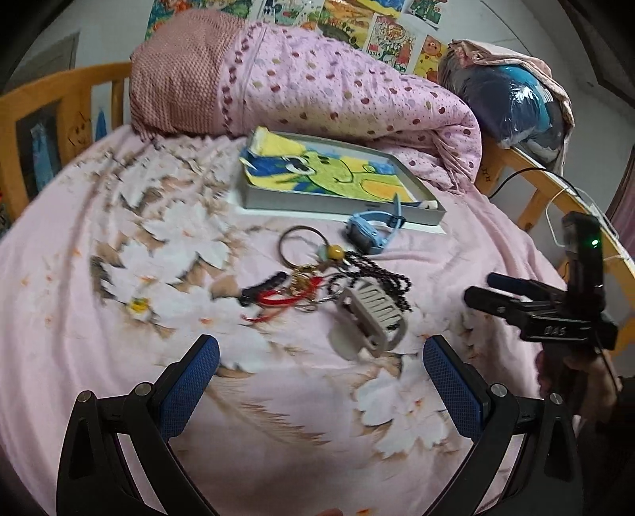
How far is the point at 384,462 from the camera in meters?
0.131

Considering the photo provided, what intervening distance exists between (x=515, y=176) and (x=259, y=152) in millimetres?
680

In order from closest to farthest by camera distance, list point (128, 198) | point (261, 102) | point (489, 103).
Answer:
point (128, 198), point (261, 102), point (489, 103)

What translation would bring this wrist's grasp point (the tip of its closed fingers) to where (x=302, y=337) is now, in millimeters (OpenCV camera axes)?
(-14, 23, 65)

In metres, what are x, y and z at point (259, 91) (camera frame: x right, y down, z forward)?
(-0.118, -0.352, 0.383)

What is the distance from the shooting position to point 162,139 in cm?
41.0

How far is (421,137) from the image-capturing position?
549 millimetres

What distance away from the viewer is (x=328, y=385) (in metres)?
0.169

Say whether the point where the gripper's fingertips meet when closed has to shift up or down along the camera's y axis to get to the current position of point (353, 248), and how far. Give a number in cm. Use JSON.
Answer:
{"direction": "up", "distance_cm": 5.9}

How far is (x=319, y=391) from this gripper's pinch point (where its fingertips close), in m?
0.065

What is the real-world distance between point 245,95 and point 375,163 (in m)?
0.333

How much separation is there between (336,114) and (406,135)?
0.225 metres

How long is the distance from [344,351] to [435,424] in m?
0.107

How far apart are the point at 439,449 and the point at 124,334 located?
10.56 inches

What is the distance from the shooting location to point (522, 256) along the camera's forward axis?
39.9 centimetres

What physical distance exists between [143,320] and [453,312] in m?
0.321

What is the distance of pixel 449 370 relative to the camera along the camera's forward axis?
0.260ft

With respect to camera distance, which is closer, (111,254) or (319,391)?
(319,391)

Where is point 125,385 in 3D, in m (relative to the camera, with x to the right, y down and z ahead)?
(-0.138, 0.083, 0.117)

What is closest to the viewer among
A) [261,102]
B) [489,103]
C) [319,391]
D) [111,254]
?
[319,391]

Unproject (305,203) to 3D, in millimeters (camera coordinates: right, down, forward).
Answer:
(-18, -88, 322)

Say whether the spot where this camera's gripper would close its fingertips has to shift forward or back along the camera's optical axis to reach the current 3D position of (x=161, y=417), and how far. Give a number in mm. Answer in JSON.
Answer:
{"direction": "back", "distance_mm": 76}

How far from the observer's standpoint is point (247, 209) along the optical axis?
313mm

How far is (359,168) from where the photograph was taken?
0.496m

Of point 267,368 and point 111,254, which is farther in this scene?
point 111,254

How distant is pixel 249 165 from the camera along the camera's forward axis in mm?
298

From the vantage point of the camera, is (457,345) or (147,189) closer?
(457,345)
